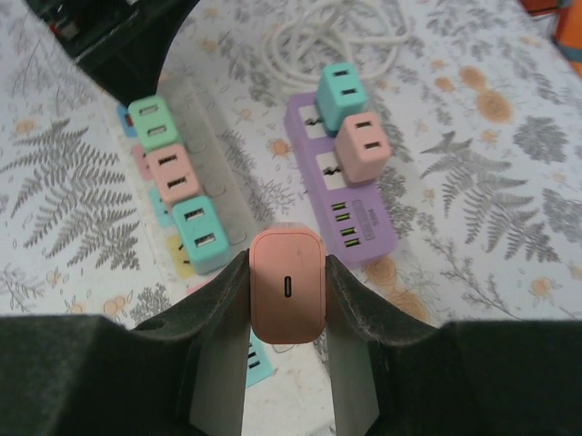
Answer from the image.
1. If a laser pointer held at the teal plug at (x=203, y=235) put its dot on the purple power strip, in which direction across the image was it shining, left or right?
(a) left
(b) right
(b) right
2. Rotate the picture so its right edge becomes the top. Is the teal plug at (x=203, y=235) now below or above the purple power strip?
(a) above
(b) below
(b) below
